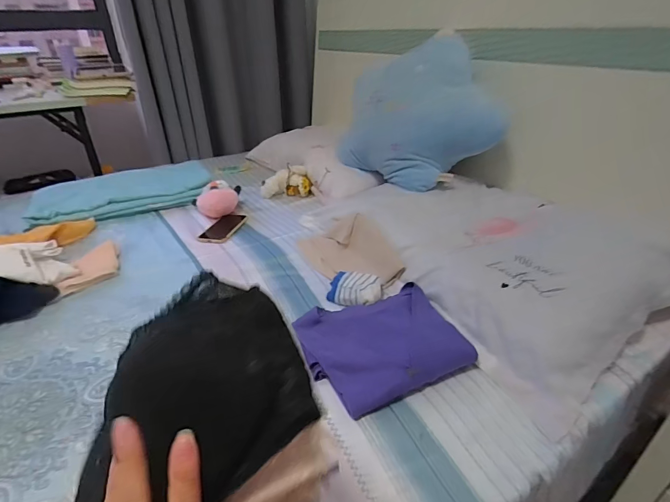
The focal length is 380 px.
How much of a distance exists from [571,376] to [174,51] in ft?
4.999

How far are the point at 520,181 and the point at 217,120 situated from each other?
3.931 ft

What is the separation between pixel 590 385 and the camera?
0.535m

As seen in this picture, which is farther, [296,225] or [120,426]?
[296,225]

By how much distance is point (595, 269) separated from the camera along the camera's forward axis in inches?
28.23

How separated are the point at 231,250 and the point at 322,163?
41.5cm

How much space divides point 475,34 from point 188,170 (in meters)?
0.912

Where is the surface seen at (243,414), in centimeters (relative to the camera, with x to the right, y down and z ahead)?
(-5.3, 9.4, 21.7)

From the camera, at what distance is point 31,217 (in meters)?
0.989

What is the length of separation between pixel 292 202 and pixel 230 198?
0.188 m

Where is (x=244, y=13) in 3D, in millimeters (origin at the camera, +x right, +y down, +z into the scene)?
(-349, -913, 1447)

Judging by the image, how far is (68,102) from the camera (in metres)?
1.378

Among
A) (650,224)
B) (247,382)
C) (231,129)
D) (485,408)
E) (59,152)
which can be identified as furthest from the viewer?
(59,152)

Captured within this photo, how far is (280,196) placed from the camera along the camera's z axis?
119.2 centimetres

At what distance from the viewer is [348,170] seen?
3.625ft

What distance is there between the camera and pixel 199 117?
1.487 meters

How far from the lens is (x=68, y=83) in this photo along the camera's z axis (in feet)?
4.460

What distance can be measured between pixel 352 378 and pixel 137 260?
598mm

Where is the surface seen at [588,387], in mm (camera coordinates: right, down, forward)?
(359, 193, 533)

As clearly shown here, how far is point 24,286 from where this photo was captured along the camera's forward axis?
728 mm

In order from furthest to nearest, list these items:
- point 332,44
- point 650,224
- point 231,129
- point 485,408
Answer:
point 231,129, point 332,44, point 650,224, point 485,408

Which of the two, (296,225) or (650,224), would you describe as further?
(296,225)
